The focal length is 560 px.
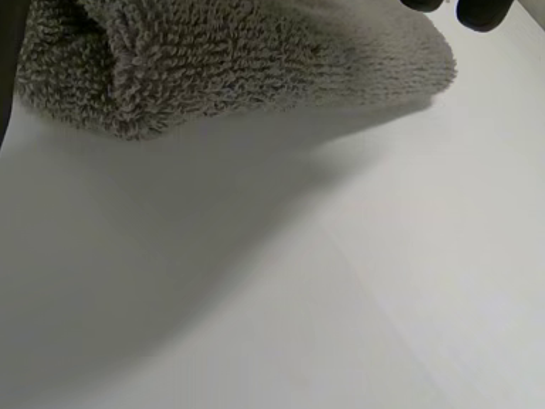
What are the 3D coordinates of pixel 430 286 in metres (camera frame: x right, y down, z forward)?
(0.082, 0.042, 0.298)

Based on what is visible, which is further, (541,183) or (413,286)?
(541,183)

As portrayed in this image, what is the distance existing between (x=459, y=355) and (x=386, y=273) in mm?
55

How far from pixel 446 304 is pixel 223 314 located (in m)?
0.130

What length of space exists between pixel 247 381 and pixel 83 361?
65 millimetres

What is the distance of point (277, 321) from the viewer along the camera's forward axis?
0.794 feet

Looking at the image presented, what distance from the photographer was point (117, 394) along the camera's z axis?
202mm

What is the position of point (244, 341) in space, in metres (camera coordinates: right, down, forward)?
(-0.011, 0.055, 0.231)

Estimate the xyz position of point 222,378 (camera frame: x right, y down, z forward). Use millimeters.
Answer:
(-19, 66, 221)

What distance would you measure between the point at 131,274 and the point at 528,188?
0.970 ft

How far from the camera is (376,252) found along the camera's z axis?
286 millimetres

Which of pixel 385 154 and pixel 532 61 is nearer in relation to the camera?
pixel 385 154

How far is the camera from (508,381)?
300 millimetres

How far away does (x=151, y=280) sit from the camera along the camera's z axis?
216 millimetres

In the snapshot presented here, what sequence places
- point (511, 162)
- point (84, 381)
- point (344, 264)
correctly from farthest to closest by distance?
point (511, 162) → point (344, 264) → point (84, 381)

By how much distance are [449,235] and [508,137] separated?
13.3cm

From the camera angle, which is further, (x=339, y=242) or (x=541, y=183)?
(x=541, y=183)

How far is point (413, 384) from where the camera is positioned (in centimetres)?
26.8

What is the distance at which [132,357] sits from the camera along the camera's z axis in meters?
0.206

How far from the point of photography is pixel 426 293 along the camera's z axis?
294 mm

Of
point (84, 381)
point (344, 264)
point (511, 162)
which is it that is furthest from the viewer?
point (511, 162)

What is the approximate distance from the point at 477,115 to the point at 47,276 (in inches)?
12.23

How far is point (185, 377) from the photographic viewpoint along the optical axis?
21.5 centimetres
